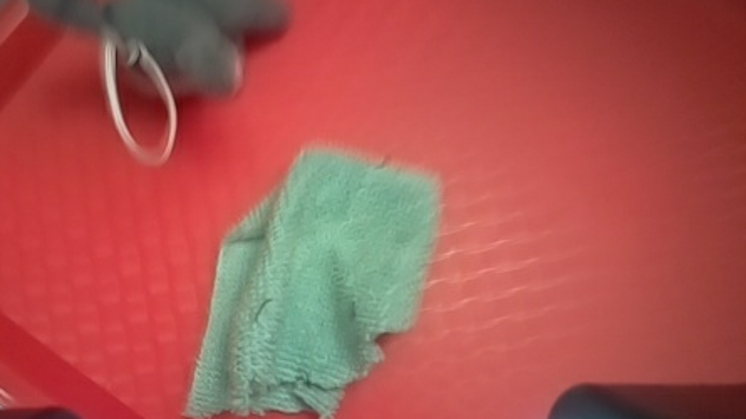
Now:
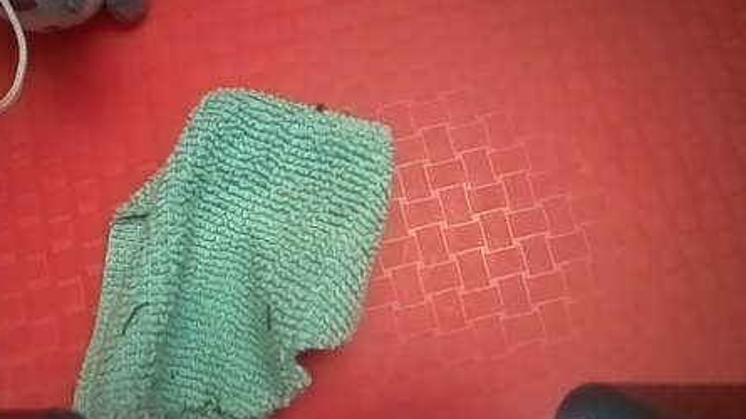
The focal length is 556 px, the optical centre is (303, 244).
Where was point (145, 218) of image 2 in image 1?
[251, 241]
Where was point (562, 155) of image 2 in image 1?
[556, 197]
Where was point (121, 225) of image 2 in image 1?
[228, 246]
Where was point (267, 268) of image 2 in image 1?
[347, 278]
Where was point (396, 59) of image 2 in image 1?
[432, 125]
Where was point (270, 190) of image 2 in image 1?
[349, 220]
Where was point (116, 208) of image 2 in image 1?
[224, 233]
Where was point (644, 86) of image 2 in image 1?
[616, 147]
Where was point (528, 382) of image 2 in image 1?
[537, 367]
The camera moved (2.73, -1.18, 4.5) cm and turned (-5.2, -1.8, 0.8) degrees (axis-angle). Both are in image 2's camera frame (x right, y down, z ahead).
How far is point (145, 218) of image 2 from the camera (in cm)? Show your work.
In image 1: (251, 241)
Lens distortion: small
With the camera's turn undone = (251, 241) rotated by (5.2, 1.8, -0.8) degrees = (268, 191)
Parallax in x = 268 − 145 = 123 px
Pixels from centre = 268 − 303 = -35 px
Depth = (focal length × move right − pixels from centre × move ahead) / parallax = (556 × 2.73 − (-35) × 4.5) / 123 = (1517.88 − (-157.5)) / 123 = 1675.38 / 123 = 13.6 cm
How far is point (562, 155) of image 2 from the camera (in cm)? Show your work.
In image 1: (556, 197)
Lens distortion: small
With the camera's turn undone = (556, 197) rotated by (5.2, 1.8, -0.8) degrees = (580, 141)
Parallax in x = 580 − 562 = 18 px
Pixels from centre = 580 − 303 = 277 px
Depth = (focal length × move right − pixels from centre × move ahead) / parallax = (556 × 2.73 − 277 × 4.5) / 18 = (1517.88 − 1246.5) / 18 = 271.38 / 18 = 15.1 cm
